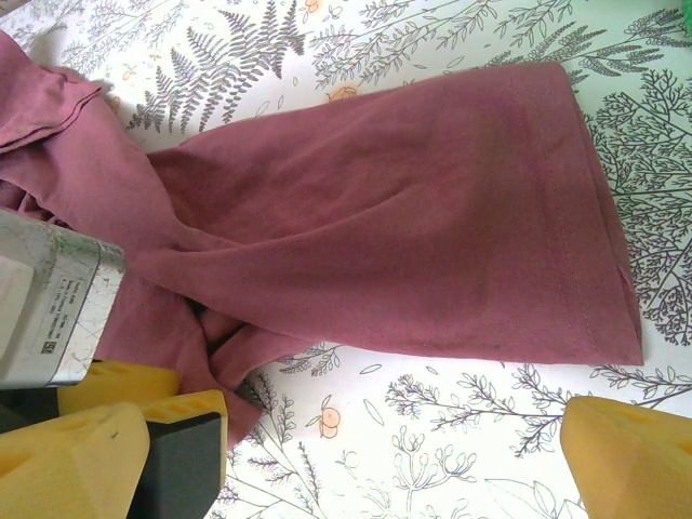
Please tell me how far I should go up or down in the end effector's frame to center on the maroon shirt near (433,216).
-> 1.1 centimeters up.
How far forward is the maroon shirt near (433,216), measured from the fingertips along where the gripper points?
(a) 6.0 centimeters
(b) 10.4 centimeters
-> (b) 10.4 centimeters
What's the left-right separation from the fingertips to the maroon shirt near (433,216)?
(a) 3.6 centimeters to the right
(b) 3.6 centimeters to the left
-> (a) 3.6 centimeters to the right
